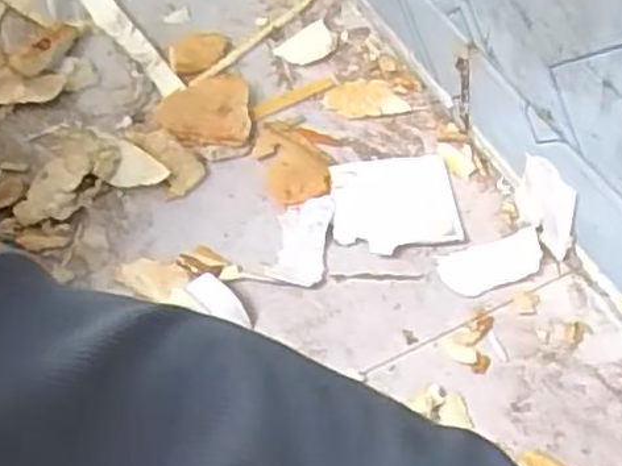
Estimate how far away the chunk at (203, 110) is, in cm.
71.0
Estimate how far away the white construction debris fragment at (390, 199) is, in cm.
64.4
